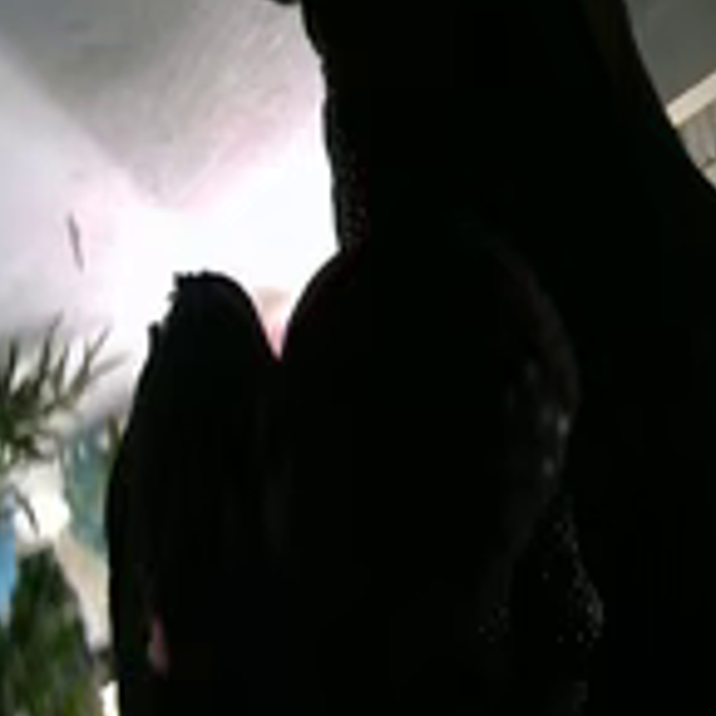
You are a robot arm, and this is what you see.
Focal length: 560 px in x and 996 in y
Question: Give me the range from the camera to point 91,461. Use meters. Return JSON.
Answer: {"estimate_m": 0.243}

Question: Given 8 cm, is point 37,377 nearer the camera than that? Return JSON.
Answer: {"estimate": false}

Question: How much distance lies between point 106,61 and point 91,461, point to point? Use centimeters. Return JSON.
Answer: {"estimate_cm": 18.3}

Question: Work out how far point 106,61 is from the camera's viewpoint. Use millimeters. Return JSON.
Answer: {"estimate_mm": 85}

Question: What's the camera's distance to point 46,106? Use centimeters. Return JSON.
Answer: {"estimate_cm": 8.4}

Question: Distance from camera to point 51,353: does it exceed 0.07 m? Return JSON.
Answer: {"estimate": true}

